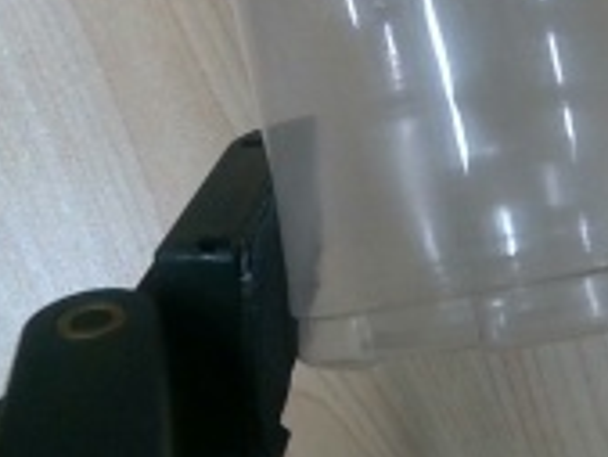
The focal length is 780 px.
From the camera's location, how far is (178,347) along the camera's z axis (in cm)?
7.6

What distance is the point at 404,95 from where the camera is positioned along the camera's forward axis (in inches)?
2.97

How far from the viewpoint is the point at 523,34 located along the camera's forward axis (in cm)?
7.2

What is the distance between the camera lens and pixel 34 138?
183 mm

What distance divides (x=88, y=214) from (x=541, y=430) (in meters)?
0.120

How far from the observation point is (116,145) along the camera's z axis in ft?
0.604

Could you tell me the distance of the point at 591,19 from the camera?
0.238 ft

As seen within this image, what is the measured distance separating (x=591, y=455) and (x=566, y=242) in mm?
142

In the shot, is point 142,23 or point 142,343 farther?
point 142,23

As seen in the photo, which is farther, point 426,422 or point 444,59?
point 426,422

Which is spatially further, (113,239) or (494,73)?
(113,239)

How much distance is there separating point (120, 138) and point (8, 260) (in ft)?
0.118

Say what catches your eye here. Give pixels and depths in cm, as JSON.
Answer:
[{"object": "cup", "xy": [451, 23], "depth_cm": 7.3}]

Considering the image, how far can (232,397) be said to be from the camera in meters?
0.078

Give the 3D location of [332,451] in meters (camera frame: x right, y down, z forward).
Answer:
(0.008, 0.052, 0.193)

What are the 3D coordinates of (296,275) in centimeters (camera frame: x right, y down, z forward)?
(0.0, 0.5, 8.4)

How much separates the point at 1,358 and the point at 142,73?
7.0 centimetres

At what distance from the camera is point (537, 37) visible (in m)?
0.072
